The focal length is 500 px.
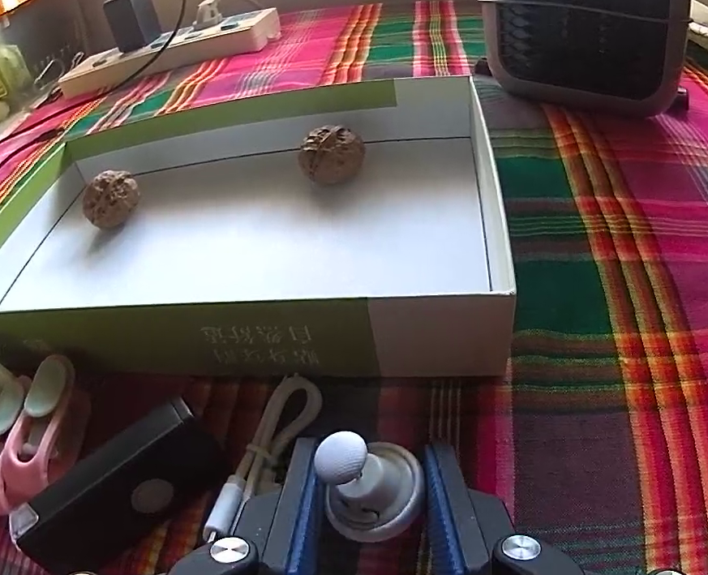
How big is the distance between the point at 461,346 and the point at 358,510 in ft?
0.18

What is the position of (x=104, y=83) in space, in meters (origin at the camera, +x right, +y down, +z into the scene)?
(-0.270, -0.226, 0.461)

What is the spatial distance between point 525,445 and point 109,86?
52.7 centimetres

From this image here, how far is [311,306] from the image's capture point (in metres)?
0.13

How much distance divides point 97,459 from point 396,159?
0.18 m

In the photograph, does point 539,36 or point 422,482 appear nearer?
point 422,482

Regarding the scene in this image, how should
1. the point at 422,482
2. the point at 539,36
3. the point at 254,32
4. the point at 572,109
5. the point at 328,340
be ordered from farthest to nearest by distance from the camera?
1. the point at 254,32
2. the point at 572,109
3. the point at 539,36
4. the point at 328,340
5. the point at 422,482

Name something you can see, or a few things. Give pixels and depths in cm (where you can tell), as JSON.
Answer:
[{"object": "white knob", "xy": [367, 487], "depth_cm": 10.5}, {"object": "shallow cardboard box", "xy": [437, 345], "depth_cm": 13.7}, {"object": "looped white cable", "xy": [274, 435]}, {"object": "black rectangular case", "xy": [118, 490], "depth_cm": 11.3}, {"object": "power strip", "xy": [178, 50], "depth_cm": 42.9}]

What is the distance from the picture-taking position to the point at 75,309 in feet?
0.47

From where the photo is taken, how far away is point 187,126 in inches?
9.95

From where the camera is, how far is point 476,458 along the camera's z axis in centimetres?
12.8

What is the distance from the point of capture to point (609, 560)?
0.10 m

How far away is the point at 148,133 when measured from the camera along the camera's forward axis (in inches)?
10.10

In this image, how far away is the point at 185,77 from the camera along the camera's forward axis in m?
0.41

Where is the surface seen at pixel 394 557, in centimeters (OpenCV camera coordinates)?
(1.0, 6.8, 11.2)

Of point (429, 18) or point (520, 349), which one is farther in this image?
point (429, 18)

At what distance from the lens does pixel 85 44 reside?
608mm

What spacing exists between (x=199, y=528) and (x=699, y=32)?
18.02 inches
